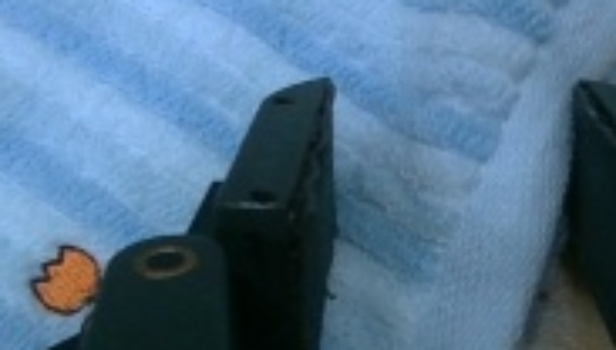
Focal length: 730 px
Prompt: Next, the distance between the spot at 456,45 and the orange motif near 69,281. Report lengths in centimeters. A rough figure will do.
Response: 6 cm

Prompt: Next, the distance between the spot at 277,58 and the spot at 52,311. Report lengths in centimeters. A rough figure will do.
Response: 5 cm

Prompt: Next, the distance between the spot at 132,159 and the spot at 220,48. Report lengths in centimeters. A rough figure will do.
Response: 2 cm

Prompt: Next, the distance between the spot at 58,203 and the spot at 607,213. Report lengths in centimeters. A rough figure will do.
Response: 7 cm

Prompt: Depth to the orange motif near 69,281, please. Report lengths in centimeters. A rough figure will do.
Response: 10 cm

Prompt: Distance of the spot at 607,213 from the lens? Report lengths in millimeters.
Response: 78 mm

